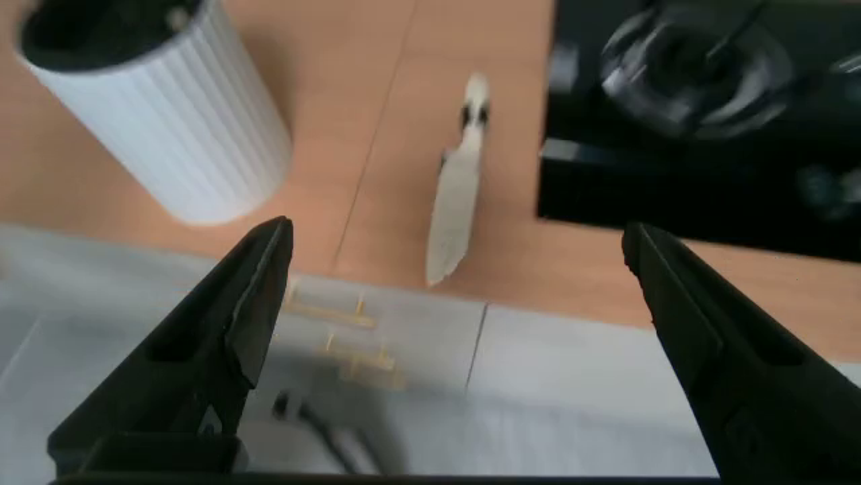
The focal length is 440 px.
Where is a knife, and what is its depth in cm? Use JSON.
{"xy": [455, 202], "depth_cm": 46.2}
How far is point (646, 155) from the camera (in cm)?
49.7
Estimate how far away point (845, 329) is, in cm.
41.6
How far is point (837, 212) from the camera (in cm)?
46.4
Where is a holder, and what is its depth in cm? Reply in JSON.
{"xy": [154, 109], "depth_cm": 31.6}
